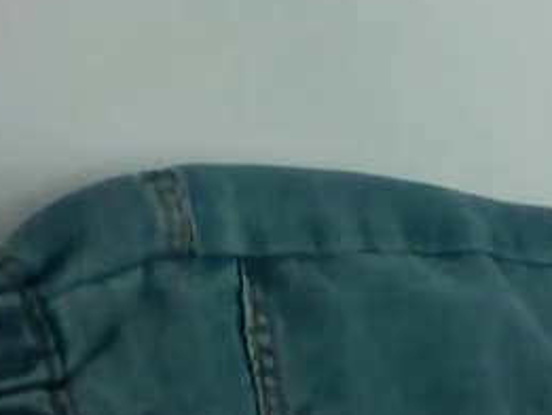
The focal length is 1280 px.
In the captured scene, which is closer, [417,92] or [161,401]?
[161,401]

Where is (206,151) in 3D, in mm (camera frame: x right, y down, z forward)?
(-20, -16, 363)

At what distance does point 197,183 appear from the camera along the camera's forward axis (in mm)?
333

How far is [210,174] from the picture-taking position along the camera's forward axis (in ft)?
1.111

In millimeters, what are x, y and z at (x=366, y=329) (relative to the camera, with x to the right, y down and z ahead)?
(25, 34, 360)

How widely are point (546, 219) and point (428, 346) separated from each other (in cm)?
9.9

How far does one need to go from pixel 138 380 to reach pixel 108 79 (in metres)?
0.096

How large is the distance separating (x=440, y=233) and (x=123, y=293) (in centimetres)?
13.6

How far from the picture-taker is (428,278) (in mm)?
391

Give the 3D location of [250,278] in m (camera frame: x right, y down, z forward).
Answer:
(-0.007, 0.019, 0.337)

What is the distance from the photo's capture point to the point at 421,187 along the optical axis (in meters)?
0.409

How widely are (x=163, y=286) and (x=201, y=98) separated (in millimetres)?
79

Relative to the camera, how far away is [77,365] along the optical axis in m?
0.283

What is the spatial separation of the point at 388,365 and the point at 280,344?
0.039 meters

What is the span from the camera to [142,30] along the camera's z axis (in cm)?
37.2

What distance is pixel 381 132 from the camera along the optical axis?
0.427 meters

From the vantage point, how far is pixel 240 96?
0.387 m

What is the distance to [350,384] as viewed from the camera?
1.127ft

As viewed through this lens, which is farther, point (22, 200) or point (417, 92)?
point (417, 92)

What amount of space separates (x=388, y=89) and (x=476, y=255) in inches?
2.64
